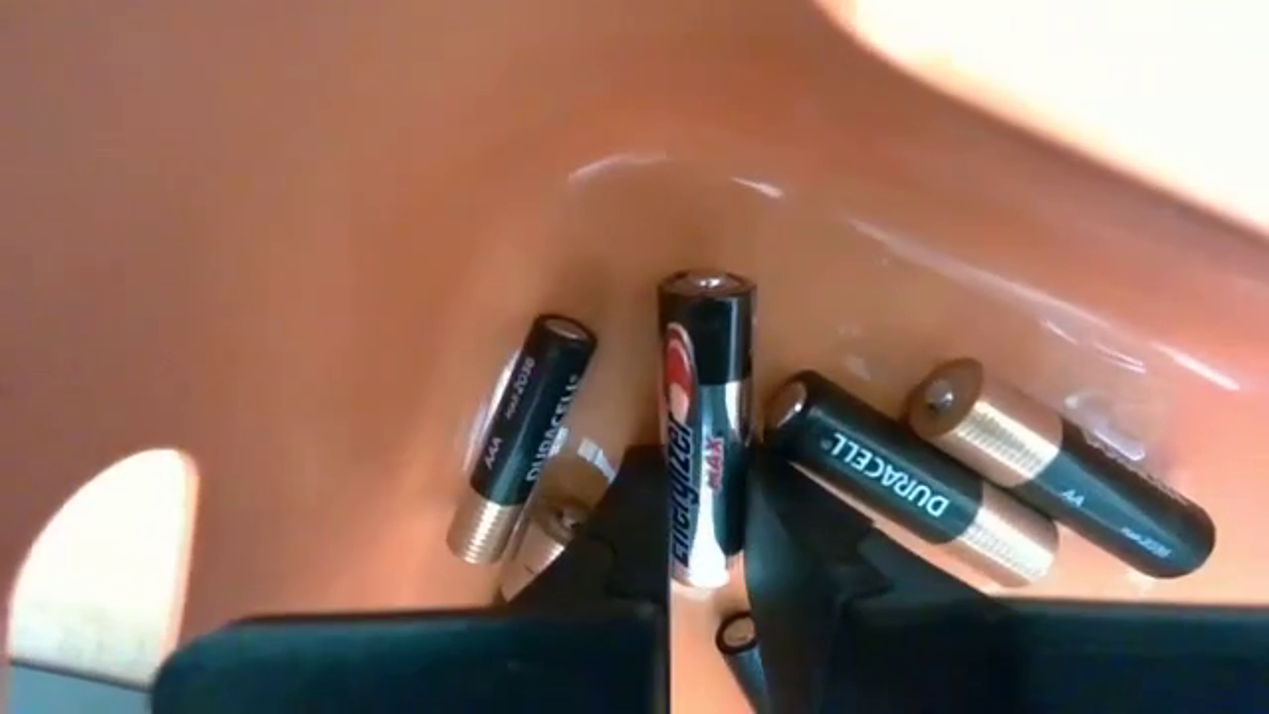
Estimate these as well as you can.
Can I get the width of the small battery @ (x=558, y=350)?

10 millimetres

